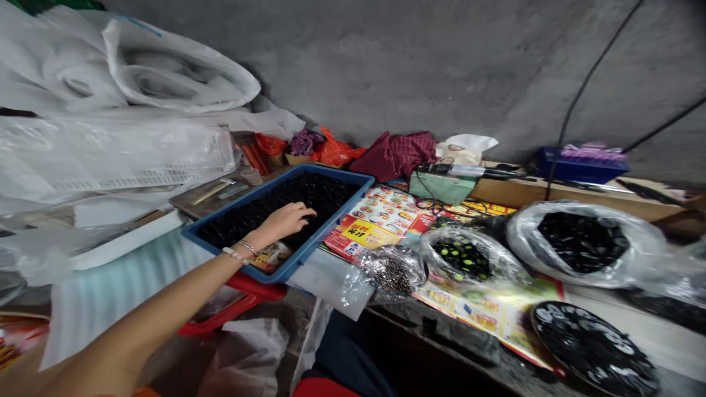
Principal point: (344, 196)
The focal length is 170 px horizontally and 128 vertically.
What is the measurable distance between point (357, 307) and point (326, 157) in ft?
1.821

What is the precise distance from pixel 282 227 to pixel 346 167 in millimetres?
397

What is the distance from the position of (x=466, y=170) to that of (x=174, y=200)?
3.201ft

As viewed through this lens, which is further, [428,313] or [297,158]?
[297,158]

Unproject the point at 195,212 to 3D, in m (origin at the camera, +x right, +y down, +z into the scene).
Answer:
(-0.482, 0.070, 0.561)

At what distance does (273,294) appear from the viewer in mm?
805

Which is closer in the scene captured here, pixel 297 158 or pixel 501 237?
pixel 501 237

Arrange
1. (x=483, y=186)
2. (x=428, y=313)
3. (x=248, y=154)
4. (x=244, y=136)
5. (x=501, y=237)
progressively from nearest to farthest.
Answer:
1. (x=428, y=313)
2. (x=501, y=237)
3. (x=483, y=186)
4. (x=244, y=136)
5. (x=248, y=154)

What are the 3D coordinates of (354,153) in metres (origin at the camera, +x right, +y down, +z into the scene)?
(0.034, -0.208, 0.628)

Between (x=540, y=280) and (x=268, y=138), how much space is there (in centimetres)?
91.3

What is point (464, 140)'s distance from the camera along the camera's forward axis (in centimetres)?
50.5

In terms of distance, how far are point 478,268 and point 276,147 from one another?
804mm

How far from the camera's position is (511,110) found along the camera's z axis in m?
0.435

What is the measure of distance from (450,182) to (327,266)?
0.412m

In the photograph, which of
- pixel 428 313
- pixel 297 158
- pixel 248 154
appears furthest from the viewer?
pixel 297 158

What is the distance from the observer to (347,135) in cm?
73.1

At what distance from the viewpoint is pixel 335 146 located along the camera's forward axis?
0.651 m

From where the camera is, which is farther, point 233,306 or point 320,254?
point 233,306

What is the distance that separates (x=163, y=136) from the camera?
0.601 metres

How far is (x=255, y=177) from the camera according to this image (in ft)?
2.181

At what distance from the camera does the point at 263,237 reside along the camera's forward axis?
1.016 ft

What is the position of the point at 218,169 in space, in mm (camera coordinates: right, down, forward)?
(-598, -171, 820)

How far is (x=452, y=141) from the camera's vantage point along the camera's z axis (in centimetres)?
52.4
